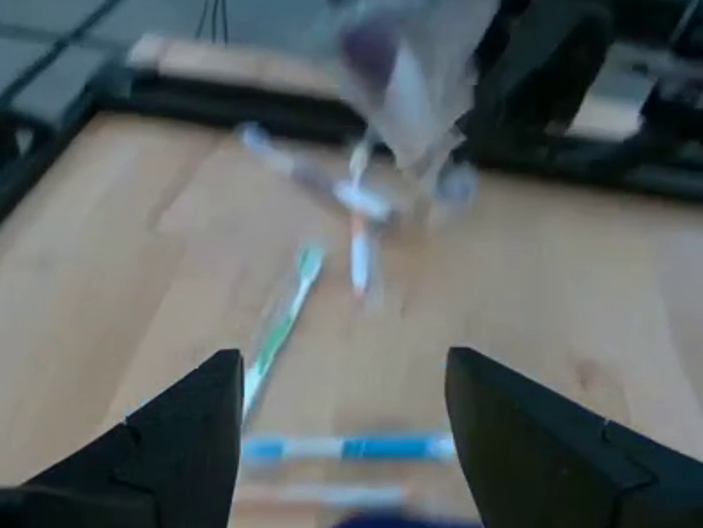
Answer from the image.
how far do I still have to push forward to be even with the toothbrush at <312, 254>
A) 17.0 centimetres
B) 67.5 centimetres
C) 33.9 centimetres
C)
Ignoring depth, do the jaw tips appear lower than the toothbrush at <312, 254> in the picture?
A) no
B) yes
B)
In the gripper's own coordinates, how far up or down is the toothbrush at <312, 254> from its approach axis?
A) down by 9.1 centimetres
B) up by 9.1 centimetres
A)
